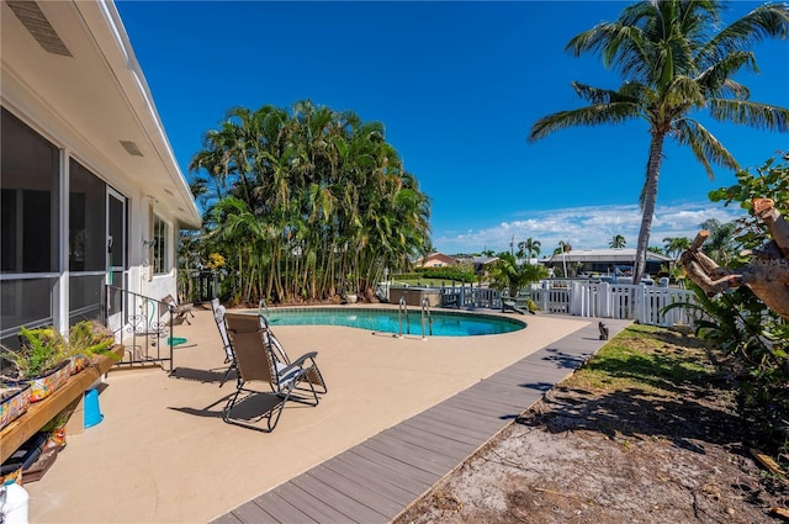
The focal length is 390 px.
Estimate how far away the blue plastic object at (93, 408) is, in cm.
365.8
